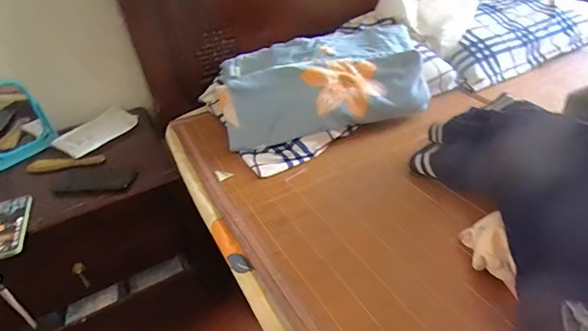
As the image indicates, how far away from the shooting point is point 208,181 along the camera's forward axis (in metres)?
0.826

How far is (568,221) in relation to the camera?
65.1 centimetres

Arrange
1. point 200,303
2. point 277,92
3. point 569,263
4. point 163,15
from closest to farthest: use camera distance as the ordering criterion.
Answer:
1. point 569,263
2. point 277,92
3. point 163,15
4. point 200,303

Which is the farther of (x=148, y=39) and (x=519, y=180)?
(x=148, y=39)

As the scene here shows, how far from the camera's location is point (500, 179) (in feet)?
2.332

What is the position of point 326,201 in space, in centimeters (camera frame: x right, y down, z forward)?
(6.2, 6.8, 74.5)

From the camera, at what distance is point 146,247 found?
3.064 feet

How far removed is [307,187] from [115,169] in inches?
19.56

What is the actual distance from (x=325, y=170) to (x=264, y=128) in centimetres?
17.6

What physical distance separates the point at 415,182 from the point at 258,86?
1.335 ft

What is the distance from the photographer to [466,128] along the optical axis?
2.455 feet

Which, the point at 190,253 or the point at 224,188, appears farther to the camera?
the point at 190,253

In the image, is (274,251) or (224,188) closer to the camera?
(274,251)

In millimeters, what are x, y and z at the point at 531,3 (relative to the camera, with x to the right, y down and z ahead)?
(769, -525, 1228)

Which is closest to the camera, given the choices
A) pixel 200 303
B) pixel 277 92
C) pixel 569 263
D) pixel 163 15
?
pixel 569 263

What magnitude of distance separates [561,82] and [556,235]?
57.7cm

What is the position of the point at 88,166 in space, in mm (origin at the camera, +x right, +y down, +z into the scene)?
(-481, 3, 948)

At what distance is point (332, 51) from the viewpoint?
94.2 cm

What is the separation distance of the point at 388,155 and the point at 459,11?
1.872 ft

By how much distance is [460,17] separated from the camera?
3.591ft

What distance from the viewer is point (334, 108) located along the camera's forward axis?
0.868 metres

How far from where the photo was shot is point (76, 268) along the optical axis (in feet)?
2.762

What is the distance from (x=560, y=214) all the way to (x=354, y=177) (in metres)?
0.369
